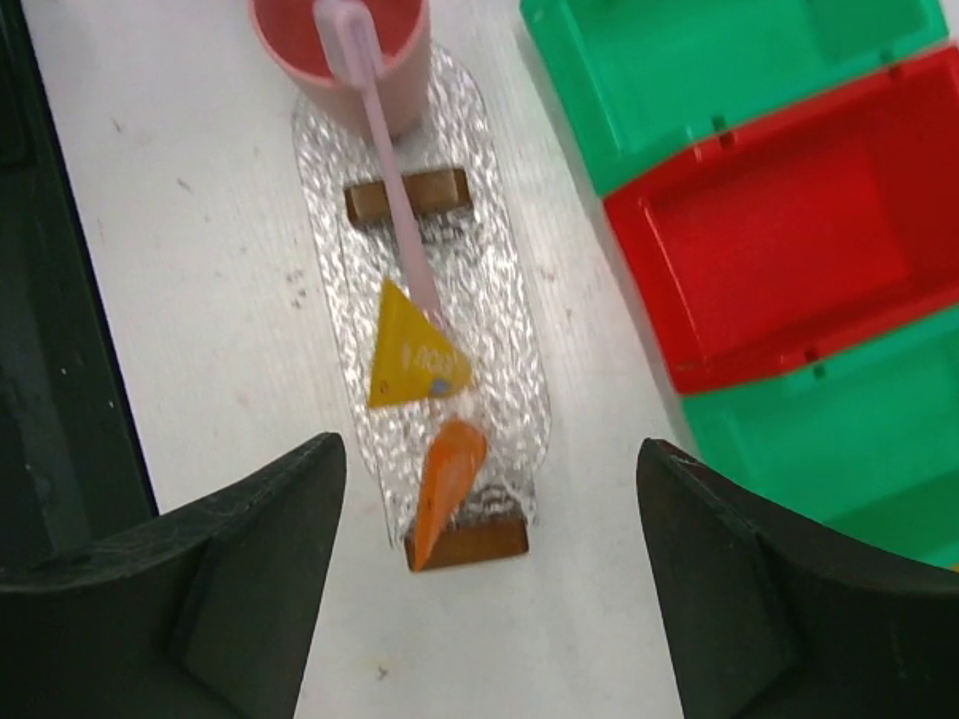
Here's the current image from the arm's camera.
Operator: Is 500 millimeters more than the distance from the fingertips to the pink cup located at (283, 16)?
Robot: Yes
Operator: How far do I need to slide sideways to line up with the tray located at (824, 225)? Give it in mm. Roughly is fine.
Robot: Right by 201 millimeters
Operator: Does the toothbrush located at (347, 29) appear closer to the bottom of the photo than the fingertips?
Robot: No
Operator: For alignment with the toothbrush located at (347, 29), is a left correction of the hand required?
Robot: Yes
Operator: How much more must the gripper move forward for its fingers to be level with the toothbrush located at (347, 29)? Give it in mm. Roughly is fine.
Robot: Approximately 156 millimeters
